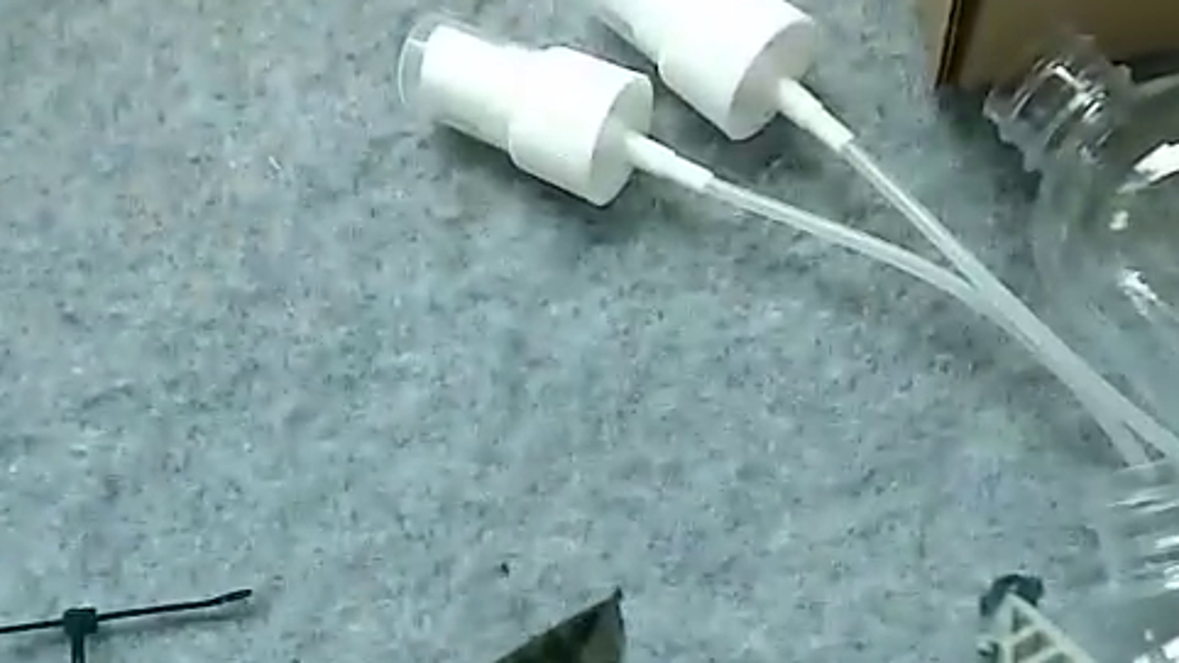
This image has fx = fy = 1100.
How wide does the hand have to open to take the white cap seen at (x=566, y=111)? Use a full sentence. Answer: The real width of the white cap seen at (x=566, y=111) is roughly 1.8 centimeters.
How far does the camera sit from the white cap seen at (x=566, y=111)? Use a full sentence. Answer: Measured from the camera, the white cap seen at (x=566, y=111) is 18.3 centimeters away.
